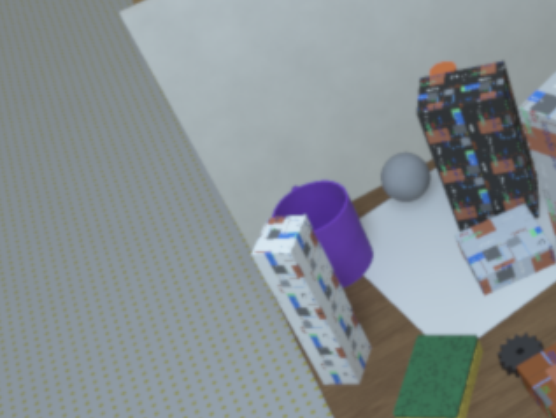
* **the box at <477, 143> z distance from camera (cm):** 105.9
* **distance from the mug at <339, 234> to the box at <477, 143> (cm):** 17.4
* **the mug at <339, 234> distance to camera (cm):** 111.3
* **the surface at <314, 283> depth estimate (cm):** 96.8
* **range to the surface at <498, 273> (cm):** 104.5
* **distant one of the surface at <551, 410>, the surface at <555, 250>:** surface at <555, 250>
